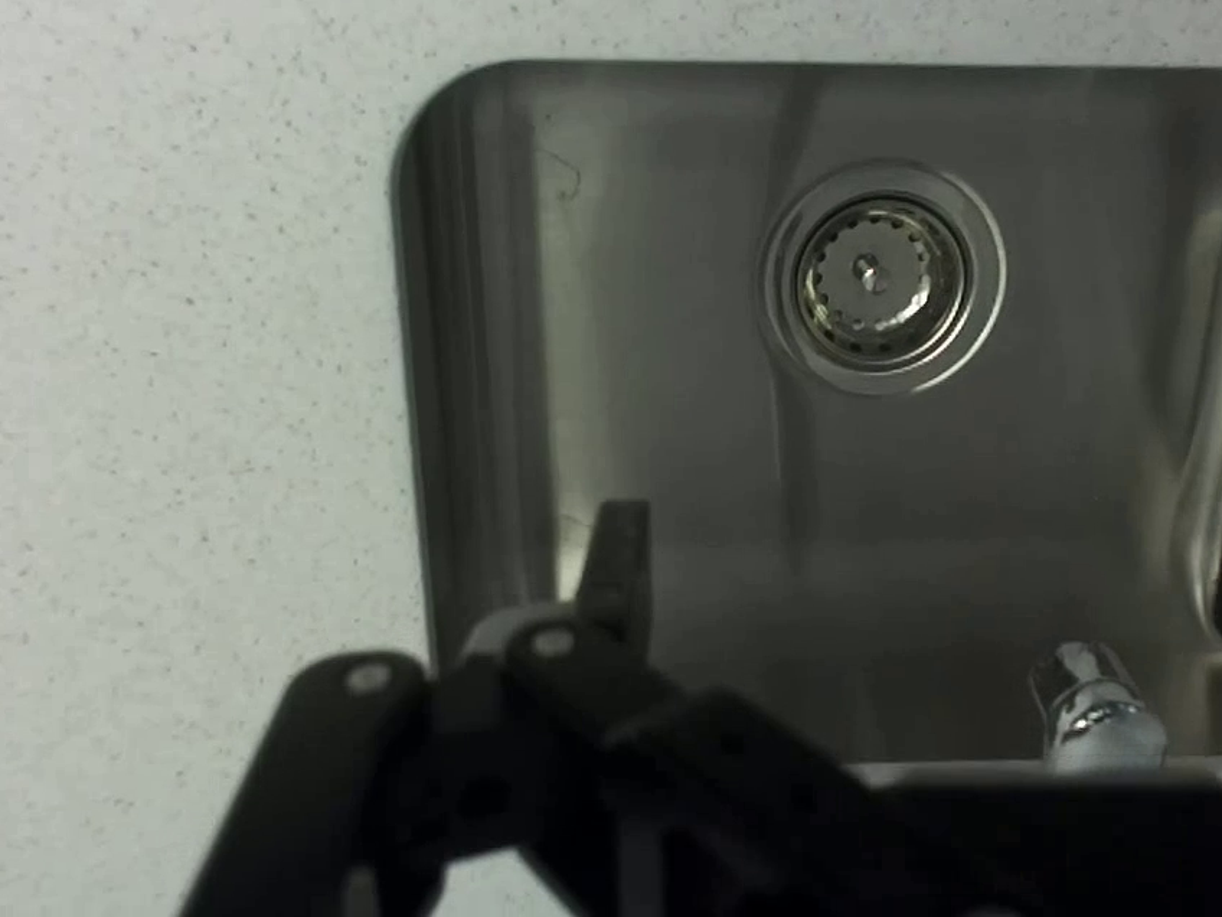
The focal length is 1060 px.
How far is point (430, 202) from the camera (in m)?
0.352
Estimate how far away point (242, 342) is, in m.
0.341
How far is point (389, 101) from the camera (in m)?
0.318
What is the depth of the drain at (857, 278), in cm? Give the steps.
True size ≈ 11.7 cm
Edge pixels: (764, 278), (1003, 278)
Apparent size = 1003 − 764 = 239 px
Distance = focal length × true size ÷ apparent size = 1060 × 11.7 ÷ 239 = 51.9 cm
